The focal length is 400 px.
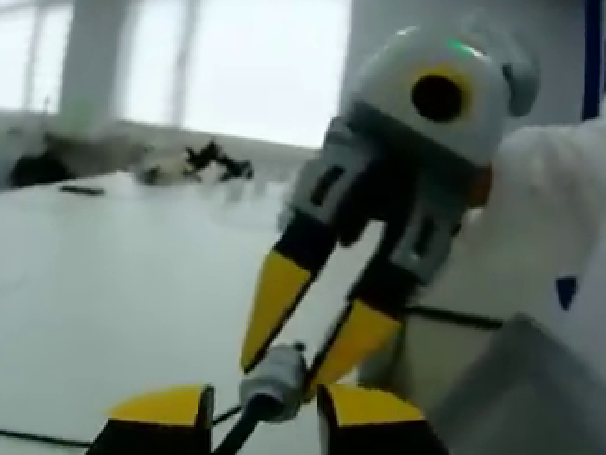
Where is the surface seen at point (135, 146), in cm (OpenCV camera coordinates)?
(-107.8, -52.2, 234.8)

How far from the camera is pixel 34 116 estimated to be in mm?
2738

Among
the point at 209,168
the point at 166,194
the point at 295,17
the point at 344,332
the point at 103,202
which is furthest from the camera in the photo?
the point at 295,17

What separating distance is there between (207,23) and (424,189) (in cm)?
264.7

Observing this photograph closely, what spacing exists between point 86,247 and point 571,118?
2.670 metres

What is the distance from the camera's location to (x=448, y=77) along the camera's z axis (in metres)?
0.157

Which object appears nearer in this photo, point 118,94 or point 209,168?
point 209,168

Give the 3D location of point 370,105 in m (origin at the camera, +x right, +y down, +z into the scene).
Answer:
(0.033, -0.059, 0.183)

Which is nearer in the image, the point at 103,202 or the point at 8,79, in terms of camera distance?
the point at 103,202

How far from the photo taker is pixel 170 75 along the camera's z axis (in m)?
2.484

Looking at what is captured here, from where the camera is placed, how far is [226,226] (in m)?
1.164

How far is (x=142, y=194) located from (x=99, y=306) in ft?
2.927

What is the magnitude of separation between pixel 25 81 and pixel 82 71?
0.738 metres

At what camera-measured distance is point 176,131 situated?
2560mm

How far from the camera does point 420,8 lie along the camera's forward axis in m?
2.099

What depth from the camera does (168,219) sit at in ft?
3.744

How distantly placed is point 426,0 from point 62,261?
2387mm

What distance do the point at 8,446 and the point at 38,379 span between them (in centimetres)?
11.8

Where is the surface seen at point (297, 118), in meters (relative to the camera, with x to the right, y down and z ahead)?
(-0.029, -0.683, 2.414)

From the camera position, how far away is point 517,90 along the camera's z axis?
0.553 feet

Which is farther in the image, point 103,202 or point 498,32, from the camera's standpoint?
point 103,202

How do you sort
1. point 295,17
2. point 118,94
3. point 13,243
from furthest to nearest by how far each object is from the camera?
1. point 118,94
2. point 295,17
3. point 13,243

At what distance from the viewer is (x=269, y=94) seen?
2.408 meters
